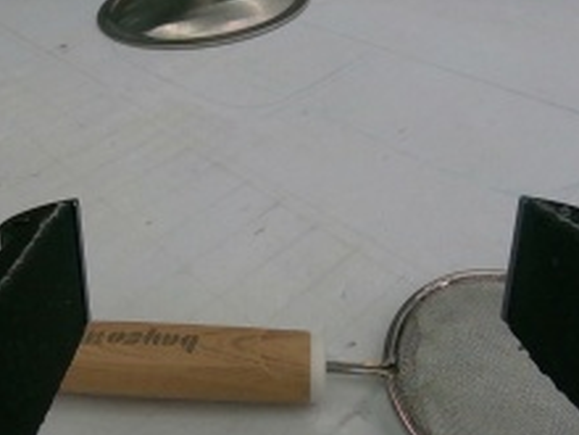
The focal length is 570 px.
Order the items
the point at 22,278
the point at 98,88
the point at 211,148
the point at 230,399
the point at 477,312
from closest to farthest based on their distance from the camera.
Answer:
the point at 22,278 → the point at 230,399 → the point at 477,312 → the point at 211,148 → the point at 98,88

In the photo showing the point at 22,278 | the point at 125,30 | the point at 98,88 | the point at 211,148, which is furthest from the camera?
the point at 125,30

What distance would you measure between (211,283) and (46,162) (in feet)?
0.380

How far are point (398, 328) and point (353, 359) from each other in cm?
1.8

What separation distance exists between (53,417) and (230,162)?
129mm

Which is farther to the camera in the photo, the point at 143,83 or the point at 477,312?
the point at 143,83

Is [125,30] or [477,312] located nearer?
[477,312]

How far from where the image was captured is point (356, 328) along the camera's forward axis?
0.181m

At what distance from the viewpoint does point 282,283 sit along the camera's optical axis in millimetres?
196

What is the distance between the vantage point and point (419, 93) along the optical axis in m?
0.286

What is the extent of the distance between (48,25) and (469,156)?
30.1 cm

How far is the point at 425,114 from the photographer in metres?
0.271

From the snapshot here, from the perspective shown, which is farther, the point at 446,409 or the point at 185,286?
the point at 185,286

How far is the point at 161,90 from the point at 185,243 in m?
0.123

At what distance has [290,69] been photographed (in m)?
0.311

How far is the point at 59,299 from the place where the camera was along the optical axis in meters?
0.086

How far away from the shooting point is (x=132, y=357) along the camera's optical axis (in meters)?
0.152

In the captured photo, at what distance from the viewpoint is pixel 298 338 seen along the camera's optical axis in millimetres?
157

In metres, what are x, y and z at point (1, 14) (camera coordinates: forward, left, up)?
(0.405, 0.215, 0.151)

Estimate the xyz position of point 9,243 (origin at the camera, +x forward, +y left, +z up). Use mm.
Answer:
(80, 41, -4)

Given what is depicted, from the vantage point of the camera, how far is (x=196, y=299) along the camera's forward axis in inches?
7.56

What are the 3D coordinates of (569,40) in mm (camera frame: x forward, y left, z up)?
(318, -149, 94)

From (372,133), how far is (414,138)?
0.061ft
